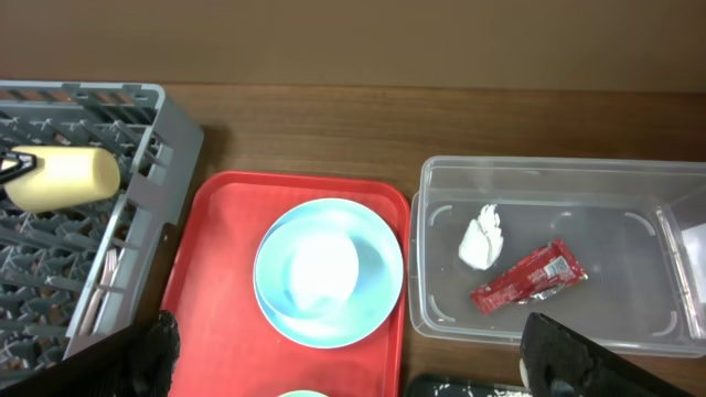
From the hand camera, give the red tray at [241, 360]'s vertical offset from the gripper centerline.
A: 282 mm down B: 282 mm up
A

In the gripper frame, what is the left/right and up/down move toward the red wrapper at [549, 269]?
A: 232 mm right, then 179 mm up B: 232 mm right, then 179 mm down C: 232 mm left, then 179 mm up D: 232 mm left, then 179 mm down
B

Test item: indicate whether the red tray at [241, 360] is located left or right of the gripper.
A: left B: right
A

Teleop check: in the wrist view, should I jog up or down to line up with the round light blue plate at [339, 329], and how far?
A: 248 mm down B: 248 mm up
A

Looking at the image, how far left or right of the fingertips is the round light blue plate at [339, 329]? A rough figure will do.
14 mm left

